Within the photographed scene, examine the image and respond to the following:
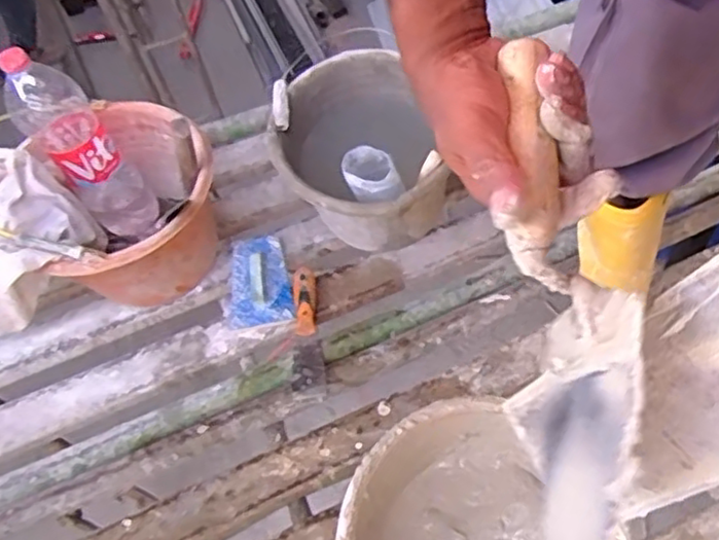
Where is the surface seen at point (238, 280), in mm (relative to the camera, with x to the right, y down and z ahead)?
(-170, 12, 1041)

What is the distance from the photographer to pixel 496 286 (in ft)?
3.26

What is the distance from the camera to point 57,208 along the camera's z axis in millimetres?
910

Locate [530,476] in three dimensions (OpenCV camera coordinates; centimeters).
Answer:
(19.4, 22.9, 75.5)

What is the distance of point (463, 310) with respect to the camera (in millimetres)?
992

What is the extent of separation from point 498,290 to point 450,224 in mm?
132

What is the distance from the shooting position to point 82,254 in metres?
0.88

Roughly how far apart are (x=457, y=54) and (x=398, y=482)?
50.1 cm

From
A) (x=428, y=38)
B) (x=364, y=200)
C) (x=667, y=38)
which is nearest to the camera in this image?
(x=428, y=38)

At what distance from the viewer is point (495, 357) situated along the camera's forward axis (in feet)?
3.07

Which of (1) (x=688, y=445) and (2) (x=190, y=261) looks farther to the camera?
(2) (x=190, y=261)

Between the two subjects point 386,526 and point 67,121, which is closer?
point 386,526

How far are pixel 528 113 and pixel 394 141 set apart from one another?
72.6 centimetres

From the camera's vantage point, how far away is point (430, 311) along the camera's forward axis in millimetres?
1002

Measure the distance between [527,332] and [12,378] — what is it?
2.387ft

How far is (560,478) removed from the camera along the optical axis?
1.181 ft

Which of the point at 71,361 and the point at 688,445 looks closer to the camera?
the point at 688,445

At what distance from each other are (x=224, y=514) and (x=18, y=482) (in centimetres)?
27.7

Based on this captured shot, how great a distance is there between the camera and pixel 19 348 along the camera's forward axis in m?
1.07

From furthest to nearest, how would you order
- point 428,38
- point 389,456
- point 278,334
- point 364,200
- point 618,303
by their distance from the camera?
1. point 278,334
2. point 364,200
3. point 389,456
4. point 428,38
5. point 618,303

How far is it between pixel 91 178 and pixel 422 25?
724 mm

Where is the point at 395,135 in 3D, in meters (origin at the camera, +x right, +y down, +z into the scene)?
(0.063, -0.218, 1.083)

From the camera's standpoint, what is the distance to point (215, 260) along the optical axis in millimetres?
1087
